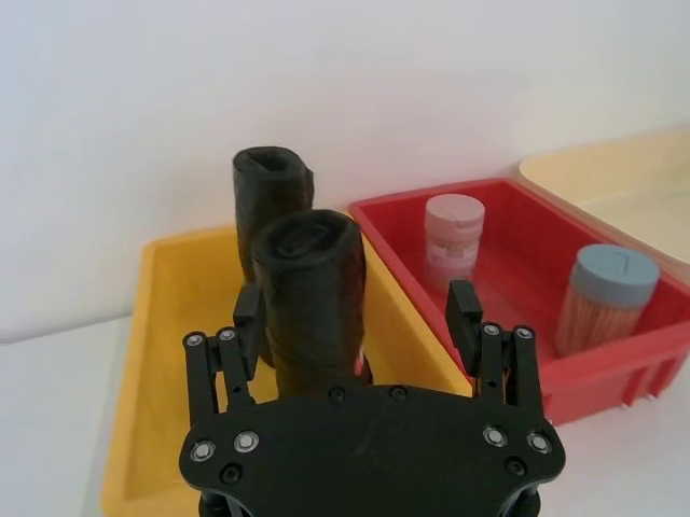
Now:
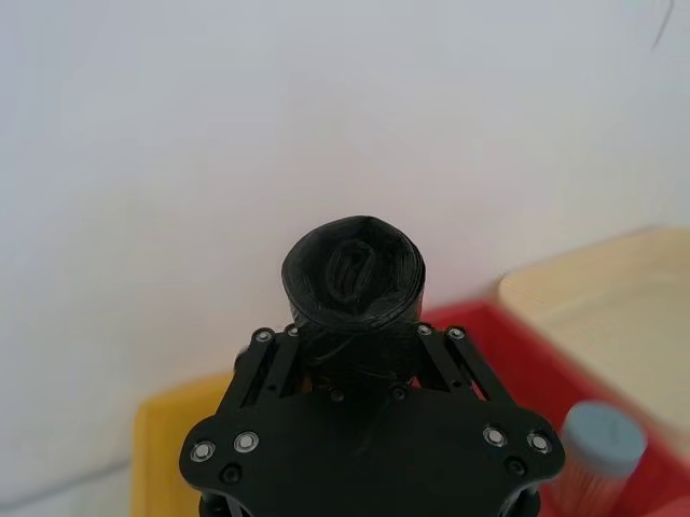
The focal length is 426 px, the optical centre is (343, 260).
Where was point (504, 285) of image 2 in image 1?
[523, 168]
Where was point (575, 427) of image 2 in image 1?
[585, 264]
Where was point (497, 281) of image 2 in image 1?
[516, 163]
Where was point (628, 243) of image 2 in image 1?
[665, 137]
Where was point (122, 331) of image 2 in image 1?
[129, 157]
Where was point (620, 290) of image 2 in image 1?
[654, 190]
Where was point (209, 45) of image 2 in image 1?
out of view
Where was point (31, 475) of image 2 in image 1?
[51, 298]
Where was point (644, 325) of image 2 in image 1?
[677, 223]
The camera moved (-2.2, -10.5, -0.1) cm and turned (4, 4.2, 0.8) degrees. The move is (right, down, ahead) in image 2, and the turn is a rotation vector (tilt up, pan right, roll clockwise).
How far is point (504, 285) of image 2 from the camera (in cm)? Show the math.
Match in image 1: (523, 168)
Lens distortion: small
Without the rotation = (523, 168) rotated by (-4, -4.2, -0.8) degrees = (484, 199)
Shift in y = 199 - 285 = -86 px
Pixels from centre = 199 - 260 = -61 px
Depth = (focal length * move down - pixels from centre * move ahead) / shift = (426 * (-10.5) - (-61) * (-0.1)) / (-86) = (-4473 - 6.1) / (-86) = -4479.1 / (-86) = 52.1 cm
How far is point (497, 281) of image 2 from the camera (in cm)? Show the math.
Match in image 1: (516, 163)
Lens distortion: small
Without the rotation = (516, 163) rotated by (-4, -4.2, -0.8) degrees = (477, 194)
Shift in y = 194 - 281 = -87 px
Pixels from centre = 194 - 260 = -66 px
Depth = (focal length * move down - pixels from centre * move ahead) / shift = (426 * (-10.5) - (-66) * (-0.1)) / (-87) = (-4473 - 6.6) / (-87) = -4479.6 / (-87) = 51.5 cm
